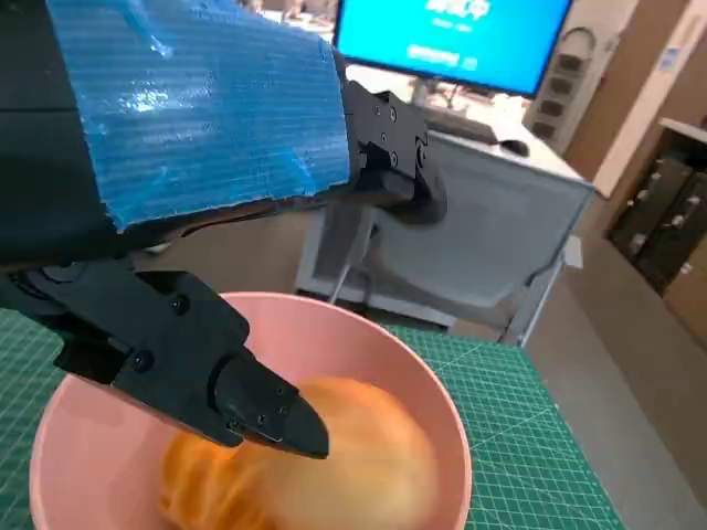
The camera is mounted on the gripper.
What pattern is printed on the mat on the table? The mat has a grid of thin, light lines.
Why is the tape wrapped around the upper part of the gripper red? The tape on the gripper is blue, not red.
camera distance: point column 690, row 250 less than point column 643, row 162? Yep.
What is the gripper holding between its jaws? Nothing, it looks empty.
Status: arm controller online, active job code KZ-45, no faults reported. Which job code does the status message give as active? The active job code is KZ-45.
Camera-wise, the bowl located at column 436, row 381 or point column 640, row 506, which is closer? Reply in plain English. Pretty sure it's the bowl located at column 436, row 381.
